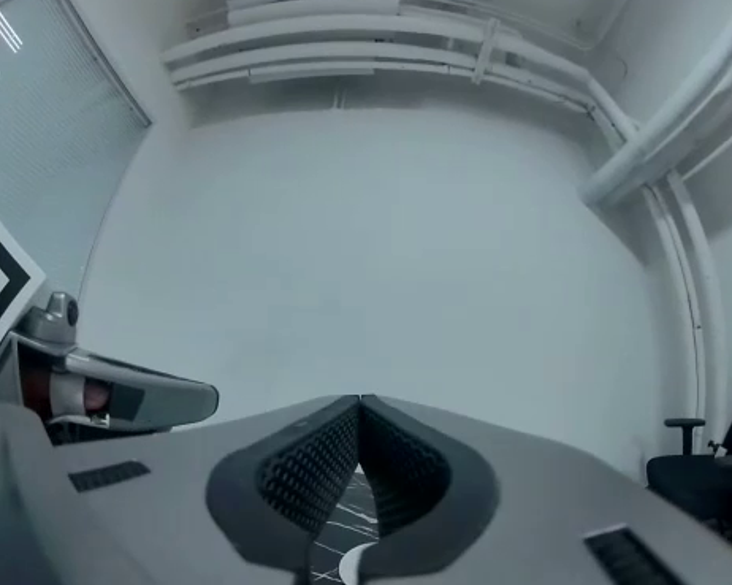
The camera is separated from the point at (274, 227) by 42.8 in.
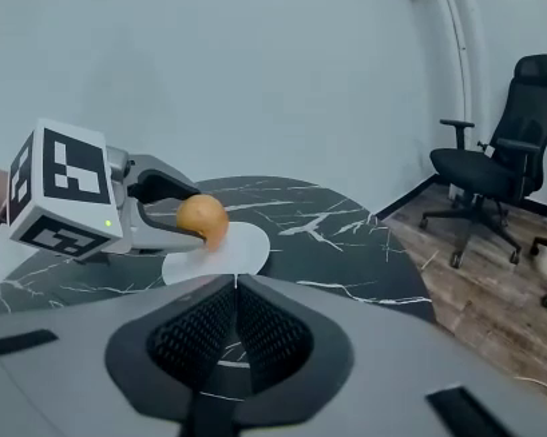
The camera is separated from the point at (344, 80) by 34.8 in.
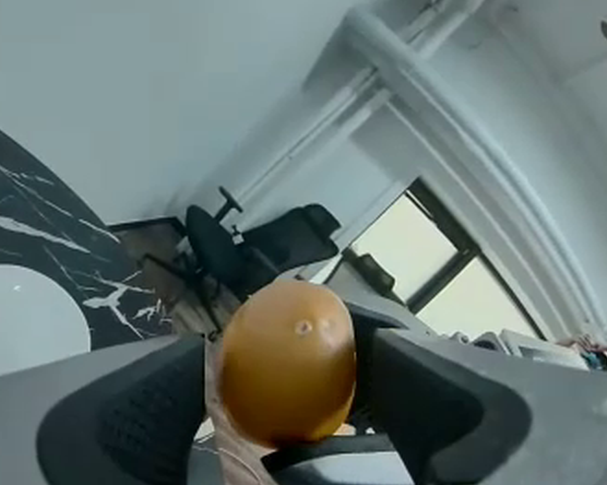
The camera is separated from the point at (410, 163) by 82.2 in.
